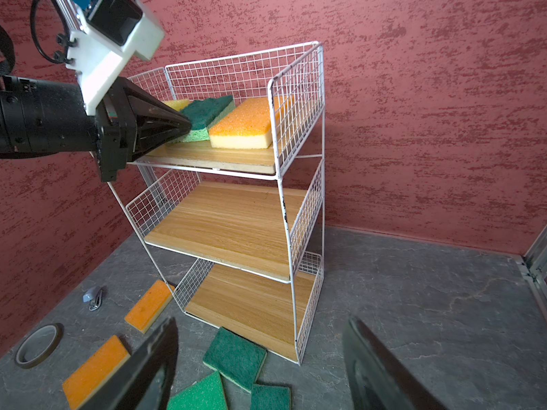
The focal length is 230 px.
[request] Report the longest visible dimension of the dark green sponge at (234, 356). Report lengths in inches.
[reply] 4.5 in
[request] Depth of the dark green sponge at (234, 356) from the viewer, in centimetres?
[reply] 46.5 cm
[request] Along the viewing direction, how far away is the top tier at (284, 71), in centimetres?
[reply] 19.9 cm
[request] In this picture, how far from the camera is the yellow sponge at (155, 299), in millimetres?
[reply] 602 mm
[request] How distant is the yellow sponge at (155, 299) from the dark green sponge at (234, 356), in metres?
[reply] 0.264 m
